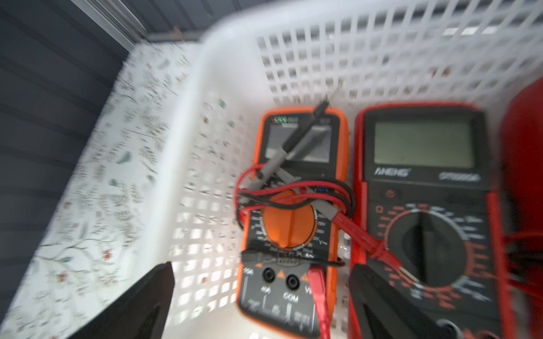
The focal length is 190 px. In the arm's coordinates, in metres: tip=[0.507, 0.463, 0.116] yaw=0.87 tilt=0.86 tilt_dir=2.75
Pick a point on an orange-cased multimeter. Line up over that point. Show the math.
Orange-cased multimeter: pixel (297, 233)
Going straight down, the gripper lands at: (287, 264)
Gap right in the image ≈ 0.008 m
Gap up in the image ≈ 0.020 m
Image right, in the arm's axes = (cos(yaw), sin(yaw)) = (cos(0.87), sin(0.87)) = (0.645, 0.764)
Image up, in the arm's axes = (-sin(yaw), cos(yaw)) = (-0.764, 0.645)
Move = gap right × image right + gap up × image up = 0.008 × (0.645, 0.764) + 0.020 × (-0.764, 0.645) = (-0.010, 0.019) m
Goal = tip + move = (0.507, 0.463) + (-0.010, 0.019) = (0.497, 0.482) m
Distance to move = √((-0.010)² + 0.019²) = 0.021 m
Already lined up (within 0.02 m)? 0.021 ≥ 0.02, so no
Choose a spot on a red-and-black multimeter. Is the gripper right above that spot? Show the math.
Red-and-black multimeter: pixel (427, 199)
Going straight down, the gripper lands at: (287, 264)
Gap right in the image ≈ 0.099 m
Gap up in the image ≈ 0.041 m
Image right, in the arm's axes = (cos(yaw), sin(yaw)) = (cos(0.87), sin(0.87)) = (0.645, 0.764)
Image up, in the arm's axes = (-sin(yaw), cos(yaw)) = (-0.764, 0.645)
Move = gap right × image right + gap up × image up = 0.099 × (0.645, 0.764) + 0.041 × (-0.764, 0.645) = (0.033, 0.102) m
Goal = tip + move = (0.507, 0.463) + (0.033, 0.102) = (0.540, 0.565) m
Distance to move = √(0.033² + 0.102²) = 0.107 m
Lined up (within 0.02 m)? 0.107 ≥ 0.02, so no
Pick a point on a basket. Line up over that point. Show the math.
Basket: pixel (461, 51)
Going straight down, the gripper lands at: (287, 264)
Gap right in the image ≈ 0.133 m
Gap up in the image ≈ 0.135 m
Image right, in the arm's axes = (cos(yaw), sin(yaw)) = (cos(0.87), sin(0.87)) = (0.645, 0.764)
Image up, in the arm's axes = (-sin(yaw), cos(yaw)) = (-0.764, 0.645)
Move = gap right × image right + gap up × image up = 0.133 × (0.645, 0.764) + 0.135 × (-0.764, 0.645) = (-0.017, 0.189) m
Goal = tip + move = (0.507, 0.463) + (-0.017, 0.189) = (0.490, 0.652) m
Distance to move = √((-0.017)² + 0.189²) = 0.190 m
Already lined up (within 0.02 m)? 0.190 ≥ 0.02, so no
